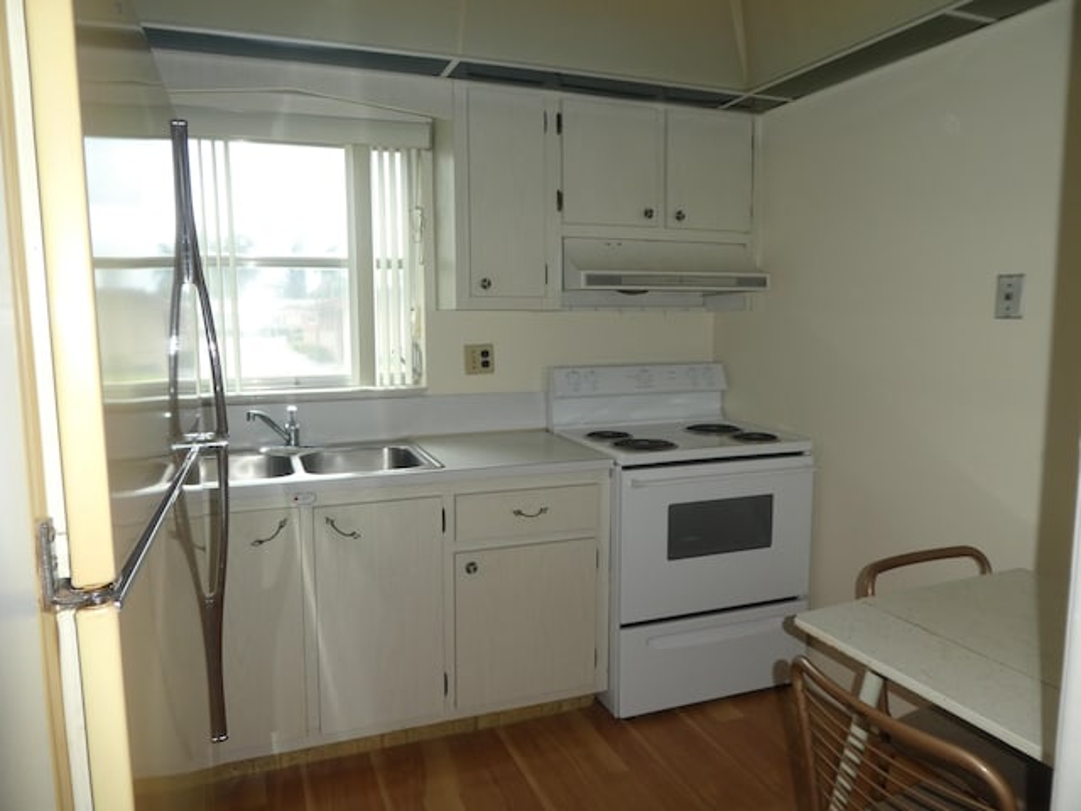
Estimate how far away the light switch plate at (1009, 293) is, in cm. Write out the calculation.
Edges: (1010, 273), (1008, 319)
Real size ≈ 12.5 cm
Apparent size = sqrt((1010 - 1008)^2 + (319 - 273)^2) = 46 px
Focal length ≈ 770 px
Distance = focal length * real size / apparent size = 770 * 12.5 / 46 = 209.2 cm
